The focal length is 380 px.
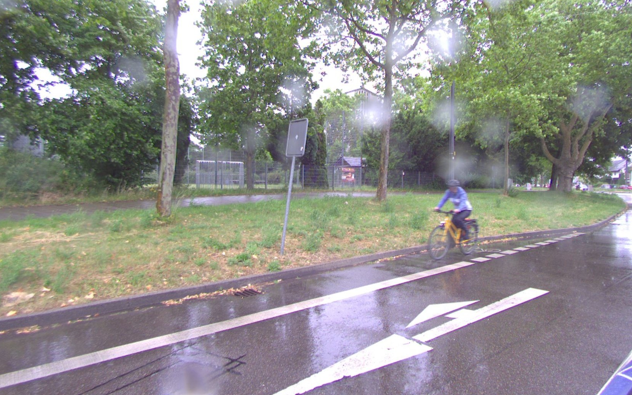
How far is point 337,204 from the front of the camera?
13310mm

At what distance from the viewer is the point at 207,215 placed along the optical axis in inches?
376

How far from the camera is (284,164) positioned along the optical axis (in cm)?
2312

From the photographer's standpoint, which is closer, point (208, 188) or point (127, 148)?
point (127, 148)

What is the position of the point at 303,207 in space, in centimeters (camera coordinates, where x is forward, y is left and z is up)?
(1187, 37, -30)

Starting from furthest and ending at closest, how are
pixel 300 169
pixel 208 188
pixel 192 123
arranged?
pixel 300 169
pixel 208 188
pixel 192 123

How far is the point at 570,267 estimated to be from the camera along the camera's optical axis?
27.0 metres

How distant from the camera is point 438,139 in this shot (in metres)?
31.2

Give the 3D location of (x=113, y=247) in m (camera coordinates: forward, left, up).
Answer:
(6.41, 3.36, -0.79)

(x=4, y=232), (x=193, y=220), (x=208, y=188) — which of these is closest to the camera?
(x=4, y=232)

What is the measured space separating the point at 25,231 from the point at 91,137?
7.49 m

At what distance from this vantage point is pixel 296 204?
12396mm

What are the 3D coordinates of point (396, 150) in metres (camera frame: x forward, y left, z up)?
(28.45, -6.05, 3.43)

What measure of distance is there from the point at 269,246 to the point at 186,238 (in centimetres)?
157

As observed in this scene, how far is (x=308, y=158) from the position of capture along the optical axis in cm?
2200

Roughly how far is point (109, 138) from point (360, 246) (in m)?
10.6

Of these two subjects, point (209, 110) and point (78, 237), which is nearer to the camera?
point (78, 237)

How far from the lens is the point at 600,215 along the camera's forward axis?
16.1m

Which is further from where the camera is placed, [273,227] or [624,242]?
[624,242]

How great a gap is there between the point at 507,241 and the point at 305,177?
1406cm

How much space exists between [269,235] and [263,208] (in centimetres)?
366

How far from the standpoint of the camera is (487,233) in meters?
10.8

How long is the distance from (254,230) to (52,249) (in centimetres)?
364
